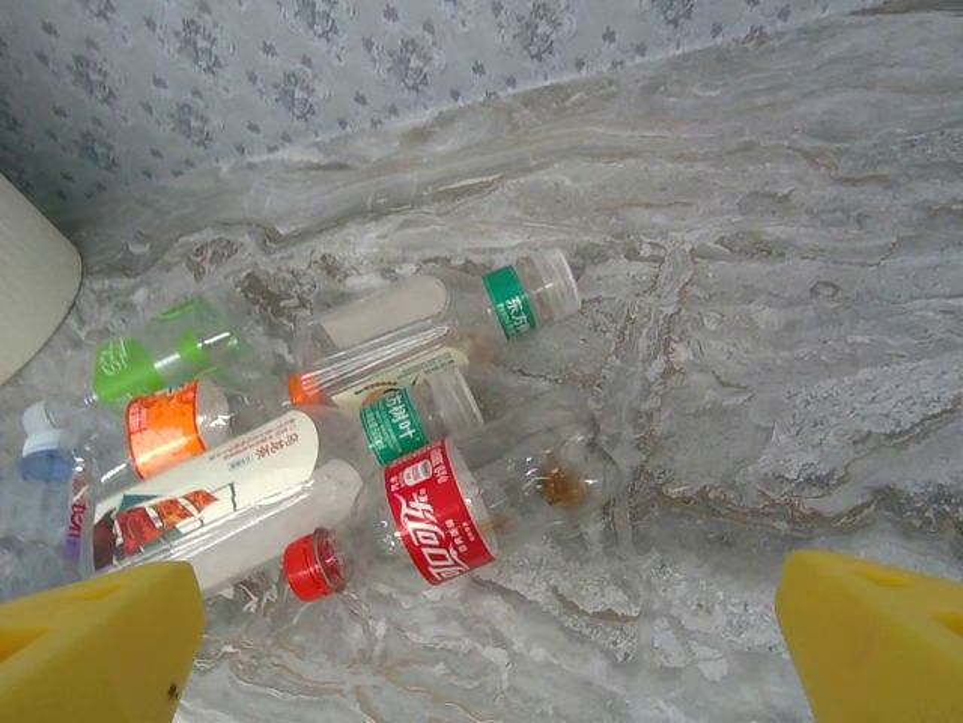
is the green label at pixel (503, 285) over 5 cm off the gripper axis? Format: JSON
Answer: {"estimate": false}
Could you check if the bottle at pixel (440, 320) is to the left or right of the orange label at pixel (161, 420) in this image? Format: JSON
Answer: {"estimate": "right"}
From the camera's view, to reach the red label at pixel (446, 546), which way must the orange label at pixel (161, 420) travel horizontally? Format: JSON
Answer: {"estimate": "right"}
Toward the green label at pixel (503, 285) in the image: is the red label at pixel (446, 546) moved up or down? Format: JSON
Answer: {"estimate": "up"}
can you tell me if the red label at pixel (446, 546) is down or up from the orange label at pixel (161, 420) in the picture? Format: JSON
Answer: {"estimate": "down"}
